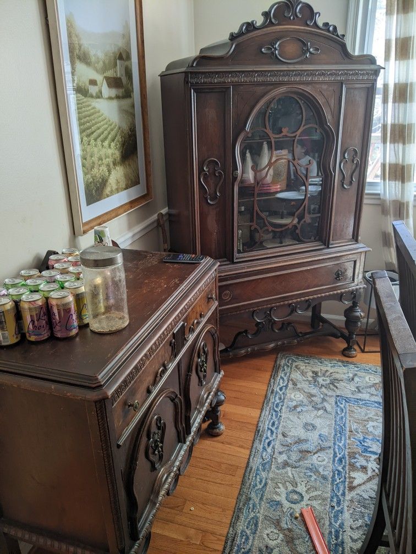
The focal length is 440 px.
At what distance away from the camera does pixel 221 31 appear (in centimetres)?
258

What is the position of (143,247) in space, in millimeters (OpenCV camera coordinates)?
(-317, -149, 2168)

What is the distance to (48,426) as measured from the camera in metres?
0.96

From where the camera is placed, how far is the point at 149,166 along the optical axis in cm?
207

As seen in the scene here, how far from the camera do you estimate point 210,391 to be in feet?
5.41

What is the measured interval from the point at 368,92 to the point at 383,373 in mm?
1565

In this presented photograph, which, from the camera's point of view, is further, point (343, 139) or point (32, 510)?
point (343, 139)

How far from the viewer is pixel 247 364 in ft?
8.22

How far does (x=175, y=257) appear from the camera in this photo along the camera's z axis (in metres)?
1.53

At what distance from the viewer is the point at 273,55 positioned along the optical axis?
1871 mm

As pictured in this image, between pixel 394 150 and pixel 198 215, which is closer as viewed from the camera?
pixel 198 215

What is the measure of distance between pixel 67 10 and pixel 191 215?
2.97ft

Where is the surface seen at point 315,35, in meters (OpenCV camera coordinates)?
(0.47, -1.06, 1.92)

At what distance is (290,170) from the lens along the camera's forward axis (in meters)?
2.15

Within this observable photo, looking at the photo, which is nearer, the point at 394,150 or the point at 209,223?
the point at 209,223

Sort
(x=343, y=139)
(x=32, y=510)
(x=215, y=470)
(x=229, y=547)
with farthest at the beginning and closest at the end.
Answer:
(x=343, y=139)
(x=215, y=470)
(x=229, y=547)
(x=32, y=510)

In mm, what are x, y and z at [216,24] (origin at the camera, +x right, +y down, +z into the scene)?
(50, -1486, 2572)

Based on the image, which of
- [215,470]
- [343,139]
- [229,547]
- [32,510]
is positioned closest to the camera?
[32,510]

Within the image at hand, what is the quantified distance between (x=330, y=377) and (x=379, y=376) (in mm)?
265

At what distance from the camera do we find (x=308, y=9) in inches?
73.7

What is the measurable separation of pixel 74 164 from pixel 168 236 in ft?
3.06

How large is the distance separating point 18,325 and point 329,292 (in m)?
1.75

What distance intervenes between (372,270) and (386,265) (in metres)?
0.10
